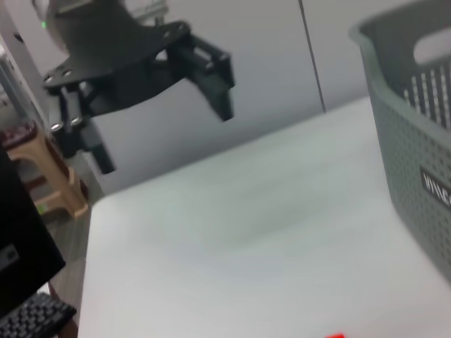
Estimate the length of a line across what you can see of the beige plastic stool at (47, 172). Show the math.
Physical size ≈ 47.5 cm
Edges: (23, 127), (71, 216)
Size in the image = √((71 - 23)² + (216 - 127)²) = 101 px
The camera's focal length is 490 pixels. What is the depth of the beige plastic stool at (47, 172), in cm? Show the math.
Distance from the camera = focal length · physical size / size in the image = 490 · 47.5 / 101 = 230.4 cm
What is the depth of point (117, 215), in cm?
70.3
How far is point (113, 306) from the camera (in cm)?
52.9
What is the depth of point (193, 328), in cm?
46.2
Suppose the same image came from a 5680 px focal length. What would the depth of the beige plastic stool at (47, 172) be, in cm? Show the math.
Distance from the camera = focal length · physical size / size in the image = 5680 · 47.5 / 101 = 2671.3 cm
